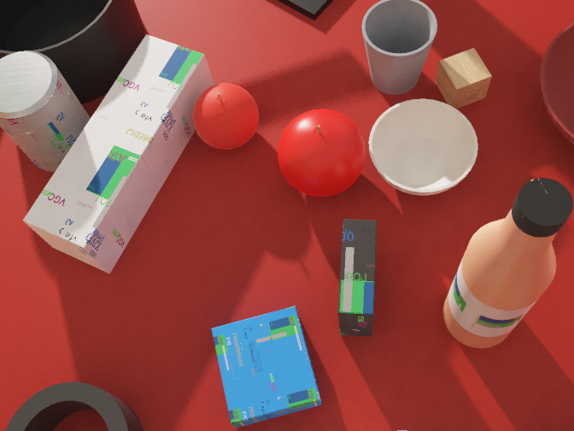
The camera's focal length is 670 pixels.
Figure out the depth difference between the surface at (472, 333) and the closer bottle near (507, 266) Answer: 11.2 centimetres
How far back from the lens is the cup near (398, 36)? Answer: 68.1 centimetres
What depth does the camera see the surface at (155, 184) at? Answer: 65.7 centimetres
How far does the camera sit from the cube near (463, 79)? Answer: 64.6 centimetres
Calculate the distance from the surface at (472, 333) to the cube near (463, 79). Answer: 24.9 centimetres
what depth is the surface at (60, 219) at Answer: 59.0 centimetres
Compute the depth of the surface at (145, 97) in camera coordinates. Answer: 63.5 centimetres
